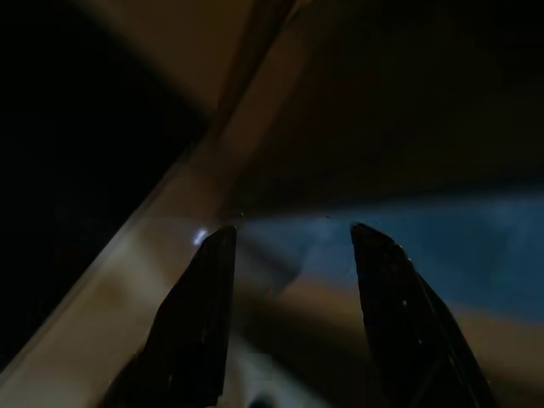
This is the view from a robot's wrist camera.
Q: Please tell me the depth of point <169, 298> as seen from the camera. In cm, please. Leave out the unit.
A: 8.1
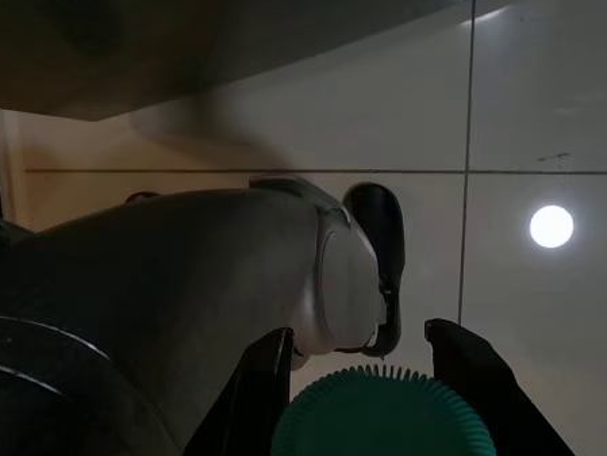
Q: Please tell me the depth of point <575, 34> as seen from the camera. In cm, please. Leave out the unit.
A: 53.0
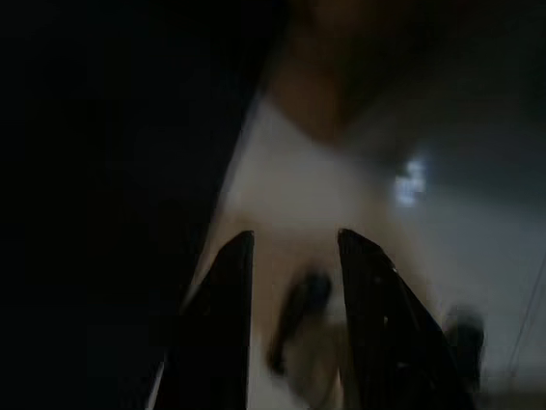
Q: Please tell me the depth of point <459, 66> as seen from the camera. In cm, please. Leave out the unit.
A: 85.4
